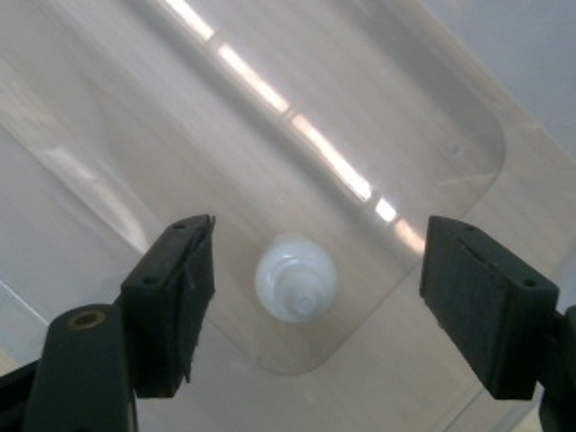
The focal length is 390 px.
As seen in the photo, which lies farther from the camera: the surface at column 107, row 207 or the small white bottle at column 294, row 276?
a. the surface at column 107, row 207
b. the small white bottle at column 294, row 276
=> a
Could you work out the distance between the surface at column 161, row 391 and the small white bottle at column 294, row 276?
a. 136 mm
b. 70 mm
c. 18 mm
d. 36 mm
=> b
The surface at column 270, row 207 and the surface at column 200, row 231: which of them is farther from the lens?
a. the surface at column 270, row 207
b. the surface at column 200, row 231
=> a
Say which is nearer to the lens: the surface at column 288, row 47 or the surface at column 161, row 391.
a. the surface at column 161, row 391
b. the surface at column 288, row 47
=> a
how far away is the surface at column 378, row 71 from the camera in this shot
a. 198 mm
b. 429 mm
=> a
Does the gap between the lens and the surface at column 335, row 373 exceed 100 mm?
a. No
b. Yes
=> b
